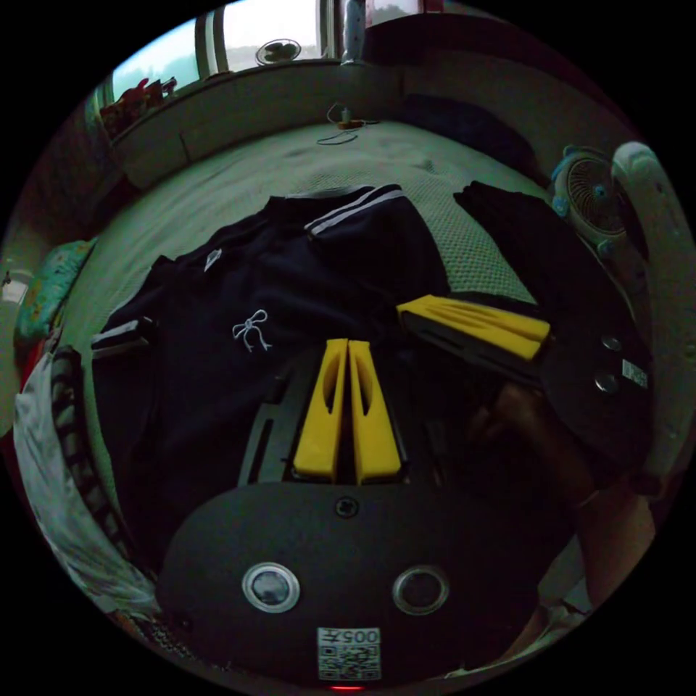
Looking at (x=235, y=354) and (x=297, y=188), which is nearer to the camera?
(x=235, y=354)

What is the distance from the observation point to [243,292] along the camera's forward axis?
20.8 cm

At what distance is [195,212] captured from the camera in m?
0.305

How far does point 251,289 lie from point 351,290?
0.115 m

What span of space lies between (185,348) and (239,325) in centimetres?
7.7

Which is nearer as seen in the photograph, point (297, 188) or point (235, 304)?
point (235, 304)

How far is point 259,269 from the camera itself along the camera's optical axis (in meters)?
0.216

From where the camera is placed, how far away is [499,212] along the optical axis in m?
0.227

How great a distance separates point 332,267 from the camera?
0.694ft

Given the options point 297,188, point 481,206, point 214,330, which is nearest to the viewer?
point 214,330

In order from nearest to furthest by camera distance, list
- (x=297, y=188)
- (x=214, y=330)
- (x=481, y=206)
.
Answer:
1. (x=214, y=330)
2. (x=481, y=206)
3. (x=297, y=188)

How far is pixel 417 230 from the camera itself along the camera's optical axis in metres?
0.206

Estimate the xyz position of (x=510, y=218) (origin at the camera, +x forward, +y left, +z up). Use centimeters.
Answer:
(22.3, -26.2, 21.9)

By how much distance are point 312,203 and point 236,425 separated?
291 millimetres

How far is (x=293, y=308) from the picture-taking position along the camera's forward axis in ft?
0.651

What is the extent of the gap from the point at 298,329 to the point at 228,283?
116mm

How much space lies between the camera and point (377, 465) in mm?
63

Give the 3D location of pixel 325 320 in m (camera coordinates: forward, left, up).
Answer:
(0.192, 0.023, 0.032)

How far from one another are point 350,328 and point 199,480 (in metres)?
0.212

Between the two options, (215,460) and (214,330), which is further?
(214,330)

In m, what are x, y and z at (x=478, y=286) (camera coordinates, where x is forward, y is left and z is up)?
(0.210, -0.156, 0.081)

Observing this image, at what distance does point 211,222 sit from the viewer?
0.901 ft

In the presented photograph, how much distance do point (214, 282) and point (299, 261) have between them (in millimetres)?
111
